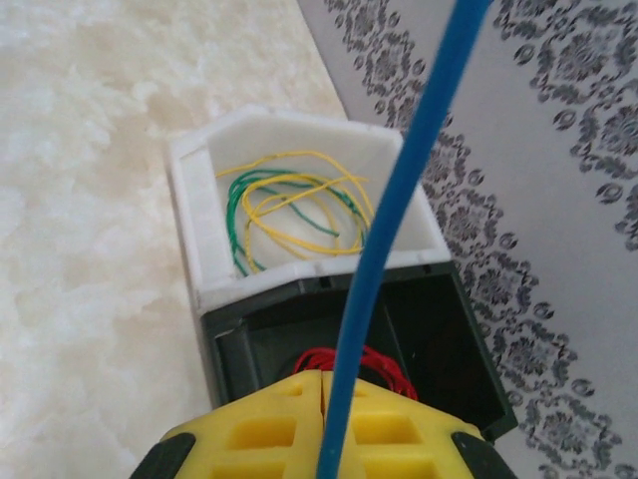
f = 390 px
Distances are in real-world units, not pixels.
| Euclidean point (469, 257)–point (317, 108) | 21.9 cm. |
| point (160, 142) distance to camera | 30.0 cm. |
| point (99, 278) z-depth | 23.7 cm. |
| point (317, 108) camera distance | 41.9 cm. |
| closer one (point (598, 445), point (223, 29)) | Point (598, 445). |
